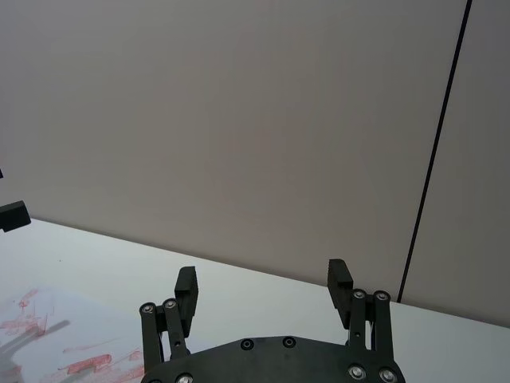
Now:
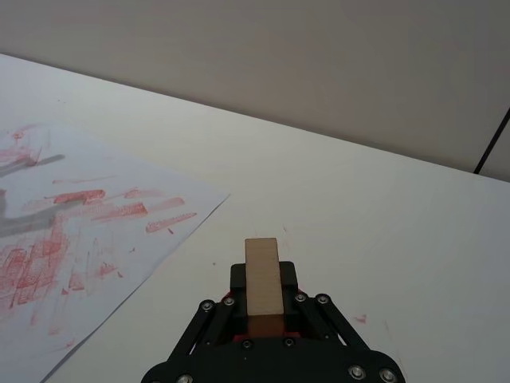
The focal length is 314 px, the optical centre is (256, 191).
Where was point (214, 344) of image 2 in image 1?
on the gripper
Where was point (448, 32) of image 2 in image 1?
[358, 209]
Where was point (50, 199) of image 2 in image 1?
[63, 370]
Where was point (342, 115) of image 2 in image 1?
[295, 261]
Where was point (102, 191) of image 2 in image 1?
[109, 356]
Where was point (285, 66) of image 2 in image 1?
[248, 227]
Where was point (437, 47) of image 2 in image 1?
[353, 218]
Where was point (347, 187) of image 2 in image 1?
[305, 328]
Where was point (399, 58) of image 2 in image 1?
[330, 224]
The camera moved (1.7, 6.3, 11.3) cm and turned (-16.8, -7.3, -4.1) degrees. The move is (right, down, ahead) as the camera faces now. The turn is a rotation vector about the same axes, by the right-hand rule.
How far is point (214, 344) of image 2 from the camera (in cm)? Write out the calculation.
Match in image 1: it moves with the camera, so can't triangulate
Depth by eye ≈ 11.8 cm
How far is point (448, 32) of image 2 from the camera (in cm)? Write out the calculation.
Match in image 1: (358, 209)
Lens distortion: small
With the camera's turn undone = (358, 209) rotated by (16.8, 7.3, 4.1) degrees = (409, 123)
Shift in y = 123 - 32 = 91 px
Pixels from centre = 123 - 191 = -68 px
Depth = (focal length × move down - pixels from centre × move ahead) / shift = (314 × 6.3 - (-68) × 11.3) / 91 = (1978.2 - (-768.4)) / 91 = 2746.6 / 91 = 30.2 cm
